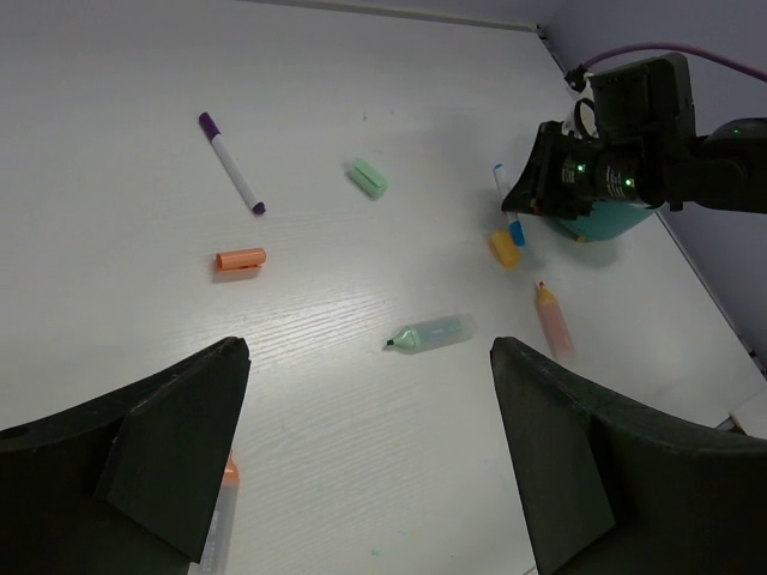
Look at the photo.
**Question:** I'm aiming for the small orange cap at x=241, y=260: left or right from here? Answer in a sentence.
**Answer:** Pretty sure it's left.

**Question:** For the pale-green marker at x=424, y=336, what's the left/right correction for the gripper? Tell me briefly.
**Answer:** Maybe 4.3 centimetres to the right.

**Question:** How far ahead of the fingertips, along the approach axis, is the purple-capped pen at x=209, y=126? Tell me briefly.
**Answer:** Still 33.7 centimetres.

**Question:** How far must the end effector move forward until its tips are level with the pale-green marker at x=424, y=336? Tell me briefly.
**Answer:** 17.1 centimetres or so.

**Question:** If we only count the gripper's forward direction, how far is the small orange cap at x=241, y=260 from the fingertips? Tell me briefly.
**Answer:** About 19.3 centimetres.

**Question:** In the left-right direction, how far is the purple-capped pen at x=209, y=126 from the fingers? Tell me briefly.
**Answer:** Just about 16.8 centimetres to the left.

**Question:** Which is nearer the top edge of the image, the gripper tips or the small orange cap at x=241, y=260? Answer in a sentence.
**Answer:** The small orange cap at x=241, y=260 is closer to the top edge than the gripper tips.

